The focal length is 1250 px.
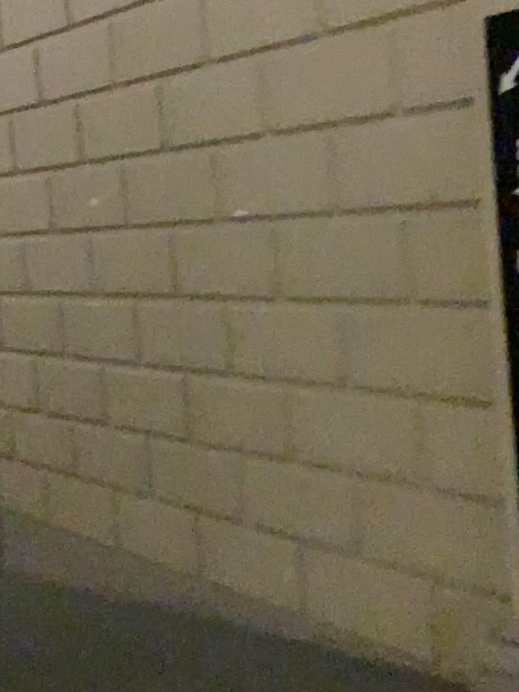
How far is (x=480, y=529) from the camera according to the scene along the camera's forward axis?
359cm

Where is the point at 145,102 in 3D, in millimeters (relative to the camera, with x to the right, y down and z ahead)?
(-433, -933, 4716)

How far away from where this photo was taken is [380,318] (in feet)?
12.5

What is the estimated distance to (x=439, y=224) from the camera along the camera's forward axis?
356cm

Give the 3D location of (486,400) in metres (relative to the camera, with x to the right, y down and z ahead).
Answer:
(0.64, 0.15, 3.53)

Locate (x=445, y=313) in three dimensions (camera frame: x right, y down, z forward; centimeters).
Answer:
(53, -10, 359)

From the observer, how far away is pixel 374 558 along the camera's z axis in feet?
13.0

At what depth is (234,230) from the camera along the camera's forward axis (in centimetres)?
437

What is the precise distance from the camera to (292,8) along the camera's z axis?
395 cm

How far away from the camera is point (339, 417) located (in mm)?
4018

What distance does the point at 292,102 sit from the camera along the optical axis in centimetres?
402

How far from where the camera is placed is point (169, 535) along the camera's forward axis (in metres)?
5.00
